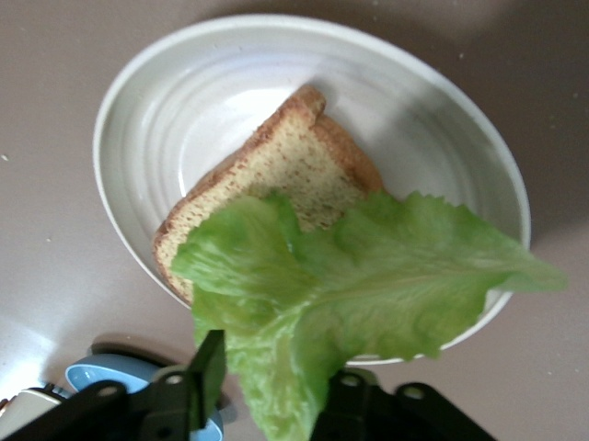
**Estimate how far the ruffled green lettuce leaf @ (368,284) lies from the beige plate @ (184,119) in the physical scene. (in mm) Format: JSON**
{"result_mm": 108}

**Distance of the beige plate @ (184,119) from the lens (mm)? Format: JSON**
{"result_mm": 161}

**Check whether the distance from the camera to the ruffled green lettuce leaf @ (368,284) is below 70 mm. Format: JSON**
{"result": false}

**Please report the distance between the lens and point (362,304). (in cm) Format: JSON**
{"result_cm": 13}

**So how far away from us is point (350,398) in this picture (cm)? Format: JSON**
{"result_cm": 11}

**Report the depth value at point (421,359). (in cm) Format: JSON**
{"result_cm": 25}

